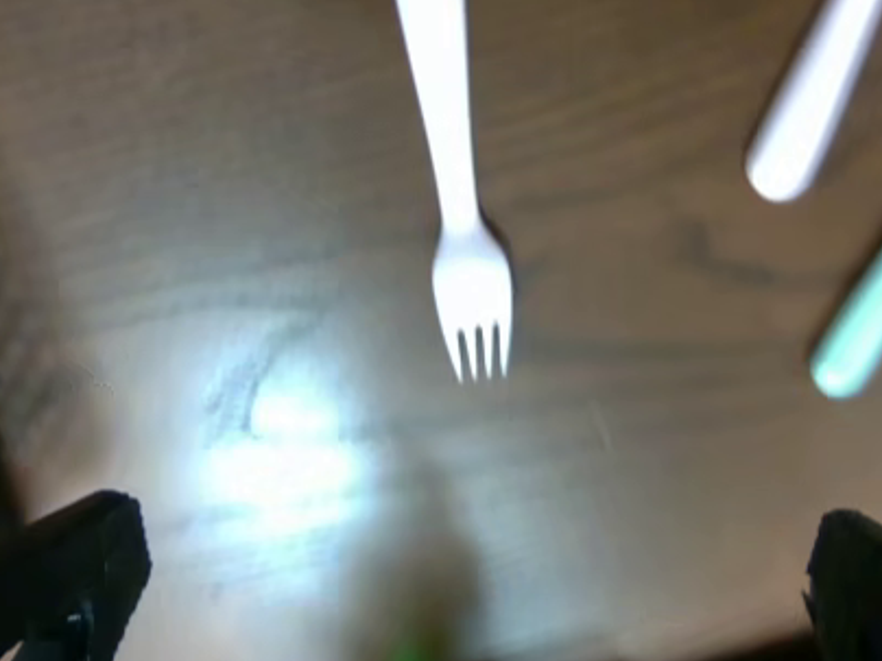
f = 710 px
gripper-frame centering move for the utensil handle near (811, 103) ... Right 0.113 meters, up 0.032 meters.
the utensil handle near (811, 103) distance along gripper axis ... 0.171 meters.
